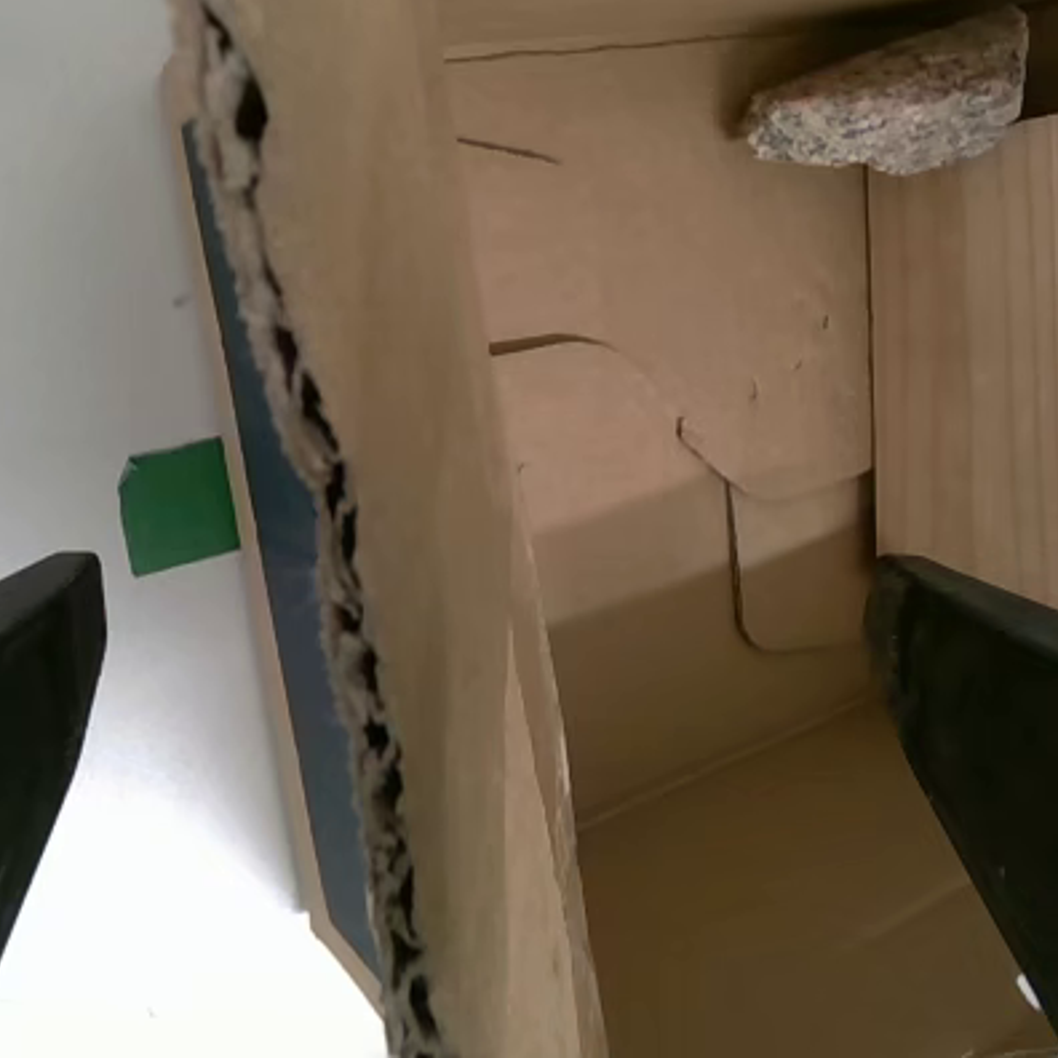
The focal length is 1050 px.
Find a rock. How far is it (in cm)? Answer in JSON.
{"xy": [925, 102], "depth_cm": 24.4}
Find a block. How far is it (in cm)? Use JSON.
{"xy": [1019, 263], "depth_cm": 25.5}
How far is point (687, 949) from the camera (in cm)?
22.1
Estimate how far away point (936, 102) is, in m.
0.24
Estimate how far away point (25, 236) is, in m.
0.20
